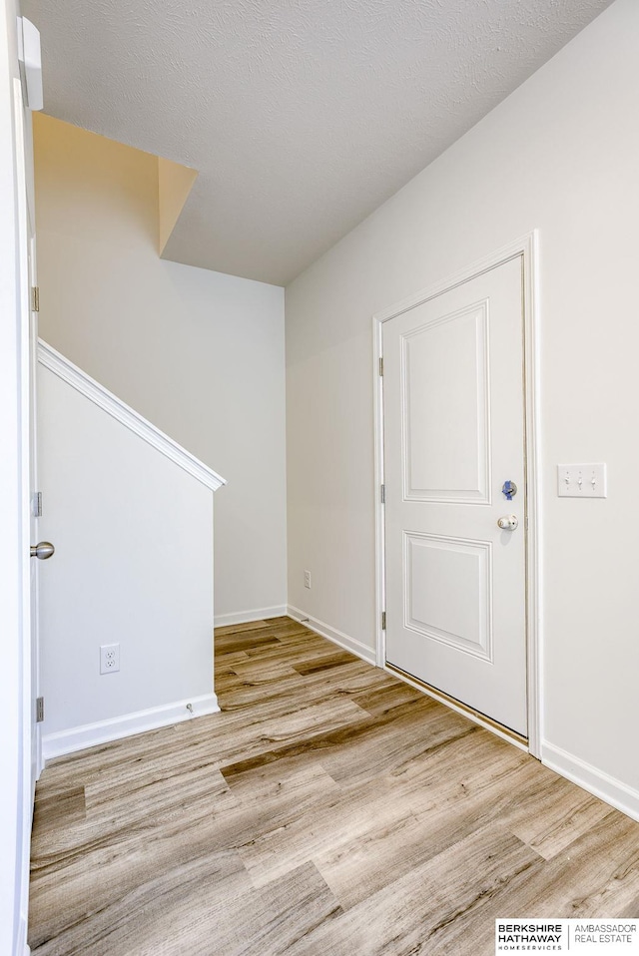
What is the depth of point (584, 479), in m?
1.557
